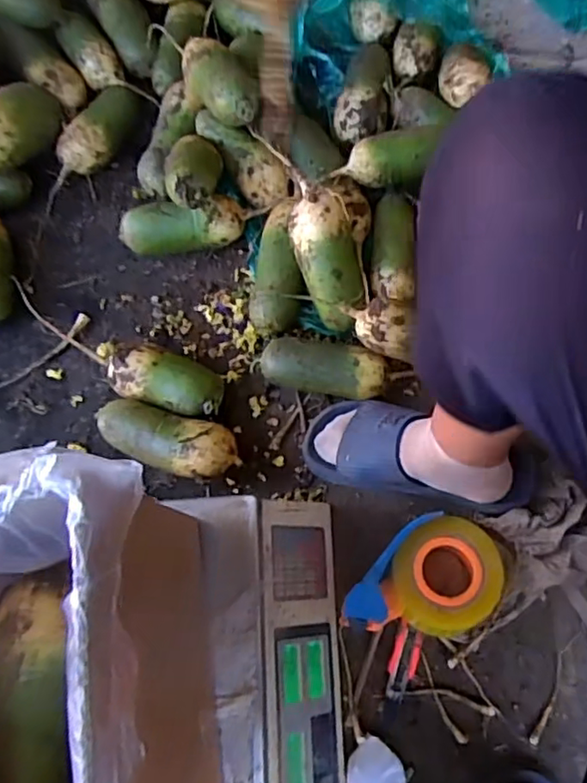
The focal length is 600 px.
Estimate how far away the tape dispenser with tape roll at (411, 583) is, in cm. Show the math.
Endpoints: (347, 593), (503, 593)
Physical size ≈ 17.6 cm
Size in pixels = 503 − 347 = 156 px
Distance = focal length × physical size / size in pixels = 600 × 17.6 / 156 = 67.7 cm
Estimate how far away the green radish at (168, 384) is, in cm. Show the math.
Endpoints: (96, 352), (224, 392)
Physical size ≈ 16.6 cm
Size in pixels = √((224 − 96)² + (392 − 352)²) = 134 px
Distance = focal length × physical size / size in pixels = 600 × 16.6 / 134 = 74.3 cm
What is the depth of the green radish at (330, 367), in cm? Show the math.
Endpoints: (259, 357), (386, 377)
Physical size ≈ 15.9 cm
Size in pixels = √((386 − 259)² + (377 − 357)²) = 129 px
Distance = focal length × physical size / size in pixels = 600 × 15.9 / 129 = 74.0 cm
